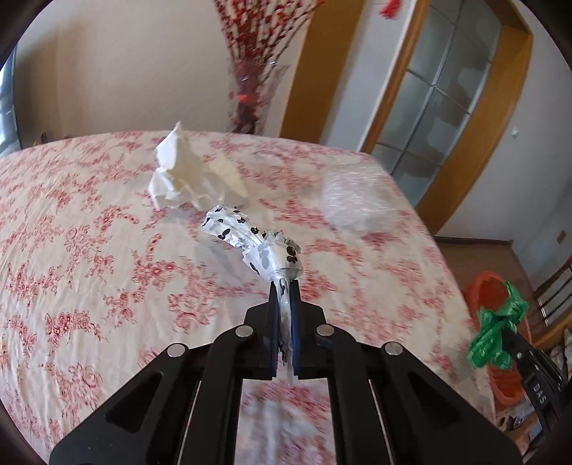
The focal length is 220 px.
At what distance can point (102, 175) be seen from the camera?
22.5cm

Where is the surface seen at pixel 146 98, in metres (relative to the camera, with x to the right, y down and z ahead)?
(-0.511, -0.490, 0.577)

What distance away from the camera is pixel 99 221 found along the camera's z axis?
177 mm

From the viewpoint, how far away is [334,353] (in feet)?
0.201

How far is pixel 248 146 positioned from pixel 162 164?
18.6cm

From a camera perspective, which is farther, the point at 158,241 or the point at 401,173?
the point at 401,173

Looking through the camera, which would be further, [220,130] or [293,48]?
[220,130]

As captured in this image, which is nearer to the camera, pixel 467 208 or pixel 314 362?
pixel 314 362

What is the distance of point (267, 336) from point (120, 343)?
0.132 metres

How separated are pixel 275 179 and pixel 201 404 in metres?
0.281

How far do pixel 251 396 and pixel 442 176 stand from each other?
6.015 feet

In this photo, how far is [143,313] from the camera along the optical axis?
13.7cm

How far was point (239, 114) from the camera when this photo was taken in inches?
17.10

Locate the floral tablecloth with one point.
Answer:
[72, 250]

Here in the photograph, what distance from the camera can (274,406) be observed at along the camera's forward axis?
11.7cm

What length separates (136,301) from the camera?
5.56 inches

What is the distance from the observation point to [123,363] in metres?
0.105

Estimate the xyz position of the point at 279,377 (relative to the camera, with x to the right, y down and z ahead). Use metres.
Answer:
(-0.004, 0.103, 0.133)
